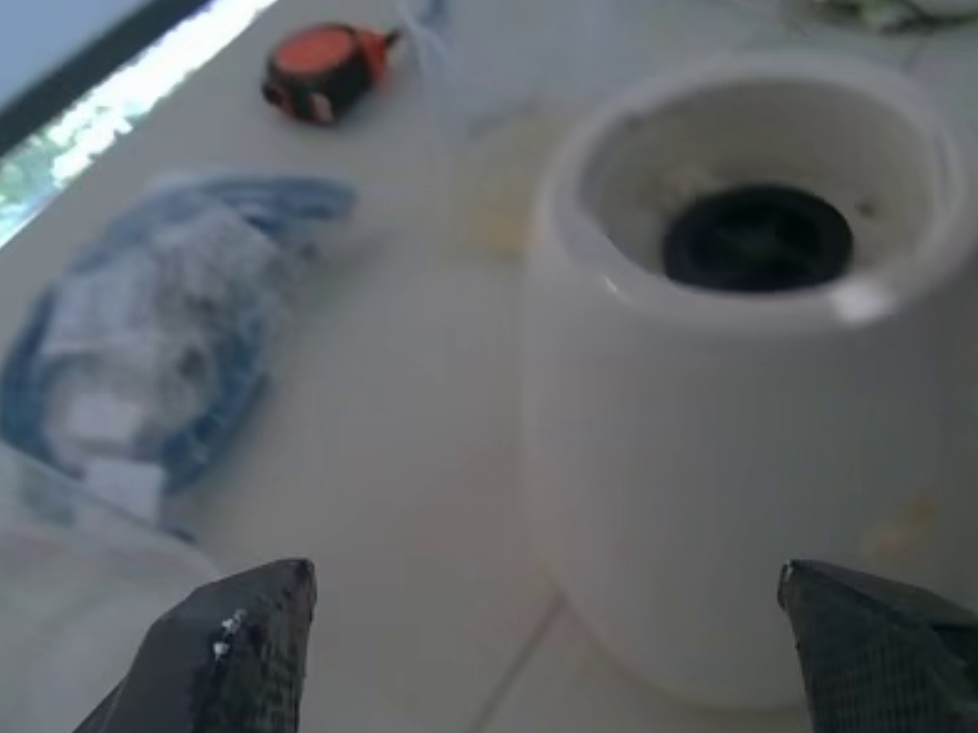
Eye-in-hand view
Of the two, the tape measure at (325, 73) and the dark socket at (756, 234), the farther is the tape measure.
